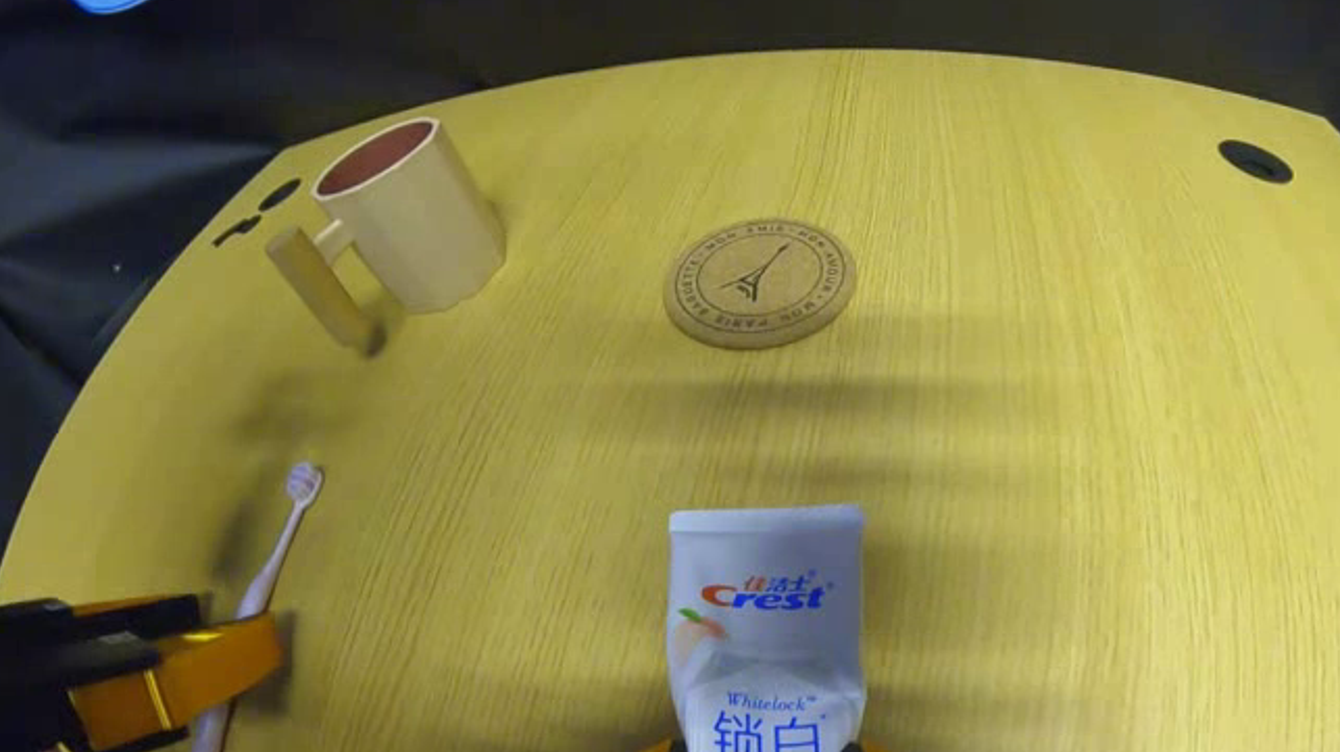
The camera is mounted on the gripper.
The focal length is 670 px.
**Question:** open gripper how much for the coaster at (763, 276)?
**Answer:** About 9.1 cm.

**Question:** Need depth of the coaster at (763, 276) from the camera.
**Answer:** Its depth is about 31.6 cm.

